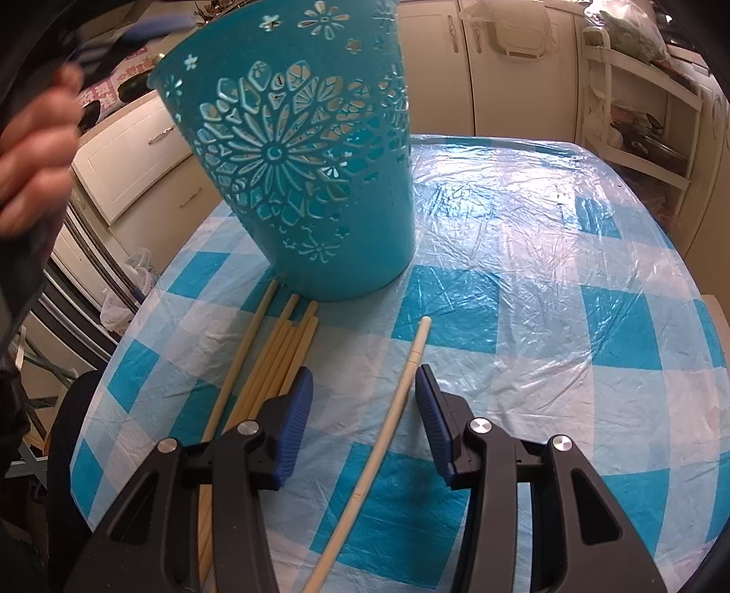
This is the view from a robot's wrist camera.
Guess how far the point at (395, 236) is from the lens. about 15.0 centimeters
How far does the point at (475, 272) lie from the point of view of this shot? about 16.1 centimeters
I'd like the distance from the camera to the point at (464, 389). about 11.9 centimeters
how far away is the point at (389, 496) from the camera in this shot about 9.6 centimeters
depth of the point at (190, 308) about 20.0 centimeters
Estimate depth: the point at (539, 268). about 15.1 centimeters
